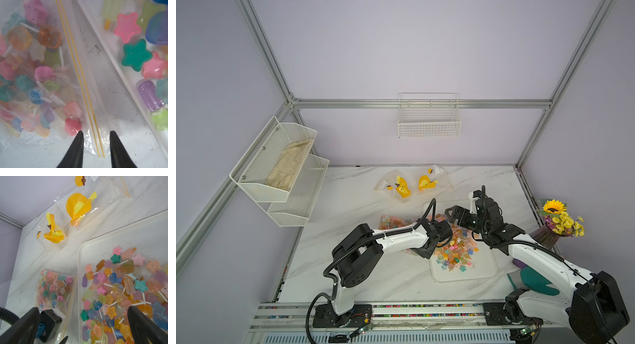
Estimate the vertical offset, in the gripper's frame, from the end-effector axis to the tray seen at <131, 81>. Up 1.9 inches
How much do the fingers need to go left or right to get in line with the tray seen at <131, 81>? Right 1.3 inches
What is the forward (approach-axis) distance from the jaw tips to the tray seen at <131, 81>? 0.8 inches
